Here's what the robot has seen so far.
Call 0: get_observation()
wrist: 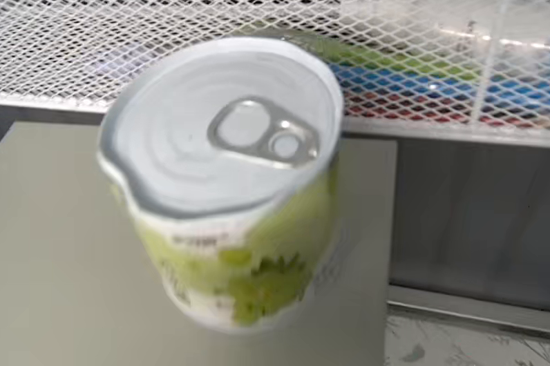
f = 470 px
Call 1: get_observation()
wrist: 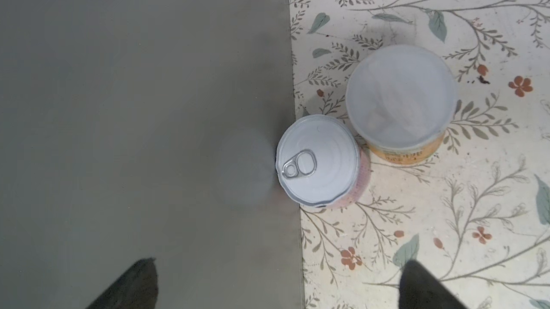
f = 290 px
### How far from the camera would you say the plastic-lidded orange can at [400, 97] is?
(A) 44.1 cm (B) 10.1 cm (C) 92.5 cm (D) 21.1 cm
(D) 21.1 cm

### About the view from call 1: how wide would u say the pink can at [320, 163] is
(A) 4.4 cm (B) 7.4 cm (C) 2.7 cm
(B) 7.4 cm

